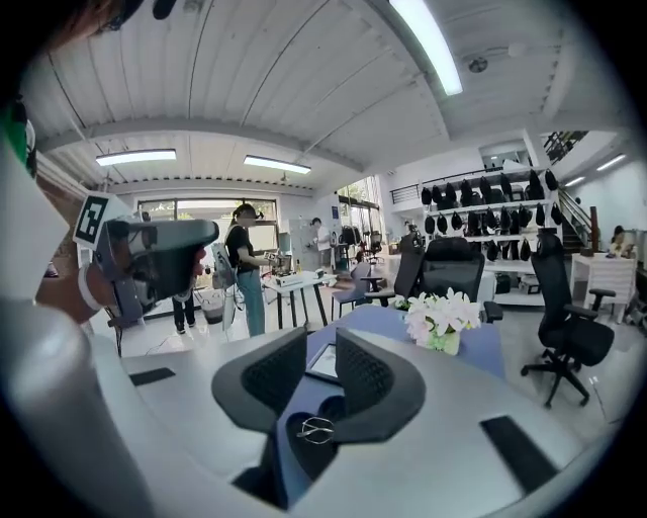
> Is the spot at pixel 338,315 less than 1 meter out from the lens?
No.
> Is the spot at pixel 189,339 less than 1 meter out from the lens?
No.
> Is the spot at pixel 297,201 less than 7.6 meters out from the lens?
Yes.
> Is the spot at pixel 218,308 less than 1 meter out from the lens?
No.
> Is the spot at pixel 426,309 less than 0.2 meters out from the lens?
No.
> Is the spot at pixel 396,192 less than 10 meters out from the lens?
Yes.
